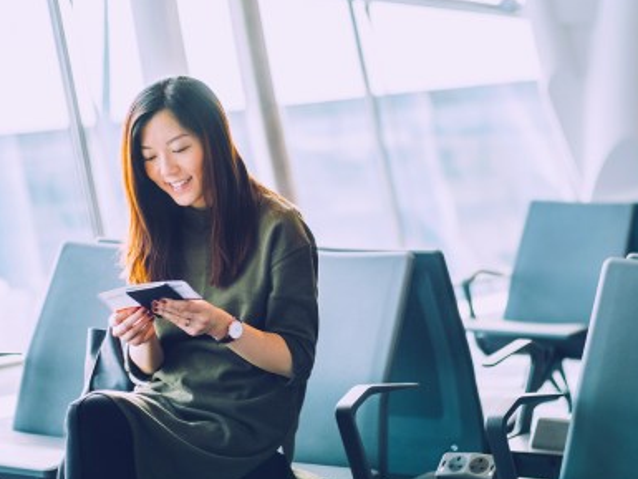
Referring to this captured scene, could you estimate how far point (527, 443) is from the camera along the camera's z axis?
11.5ft

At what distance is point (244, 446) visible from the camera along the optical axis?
9.78 ft

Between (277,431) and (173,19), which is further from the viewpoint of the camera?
(173,19)

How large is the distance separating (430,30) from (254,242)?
21.6 feet

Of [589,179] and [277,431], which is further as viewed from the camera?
[589,179]

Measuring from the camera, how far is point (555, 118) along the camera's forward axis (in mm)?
8898

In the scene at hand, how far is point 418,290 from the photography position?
132 inches

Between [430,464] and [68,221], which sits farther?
[68,221]

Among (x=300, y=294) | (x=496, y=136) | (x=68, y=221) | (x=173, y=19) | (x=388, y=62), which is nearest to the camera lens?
(x=300, y=294)

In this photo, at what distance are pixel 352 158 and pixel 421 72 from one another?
0.78 meters

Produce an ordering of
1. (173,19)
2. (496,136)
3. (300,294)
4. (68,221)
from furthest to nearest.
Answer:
(496,136) > (68,221) > (173,19) > (300,294)

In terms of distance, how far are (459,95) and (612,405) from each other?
776 cm

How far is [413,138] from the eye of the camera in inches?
396

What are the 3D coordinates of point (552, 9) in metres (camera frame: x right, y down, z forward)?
(1.50, -1.48, 8.81)

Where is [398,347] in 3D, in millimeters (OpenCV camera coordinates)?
(196, 266, 3360)

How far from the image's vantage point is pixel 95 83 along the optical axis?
6.63 metres

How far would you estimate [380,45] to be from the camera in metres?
8.57

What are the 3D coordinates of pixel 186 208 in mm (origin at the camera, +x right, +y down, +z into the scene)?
(-313, -74, 3198)

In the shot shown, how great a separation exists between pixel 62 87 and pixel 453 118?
457 centimetres

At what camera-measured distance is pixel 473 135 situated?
11.1m

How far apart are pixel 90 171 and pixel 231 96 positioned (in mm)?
1545

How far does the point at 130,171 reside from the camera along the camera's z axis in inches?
122

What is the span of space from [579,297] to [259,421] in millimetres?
2775
